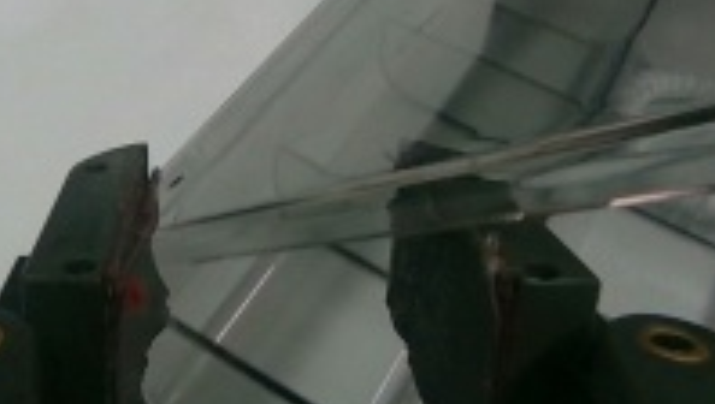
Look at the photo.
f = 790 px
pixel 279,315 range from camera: 18.9 cm.
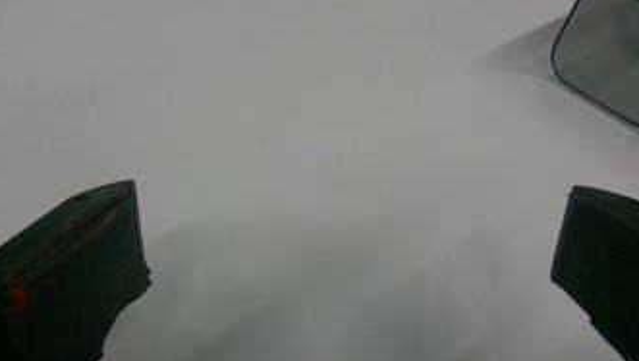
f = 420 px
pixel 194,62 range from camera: 19.6 cm.
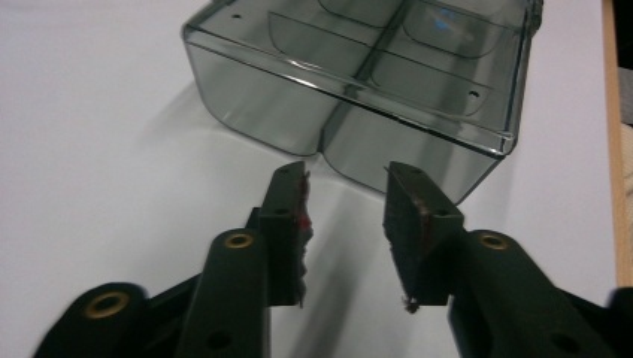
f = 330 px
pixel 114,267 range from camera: 11.9 cm.
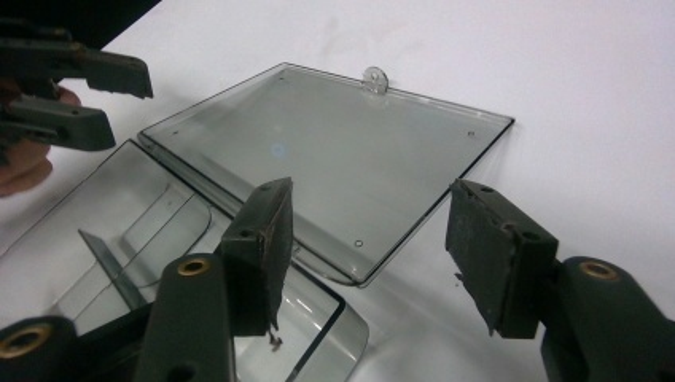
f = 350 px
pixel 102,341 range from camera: 6.2 cm.
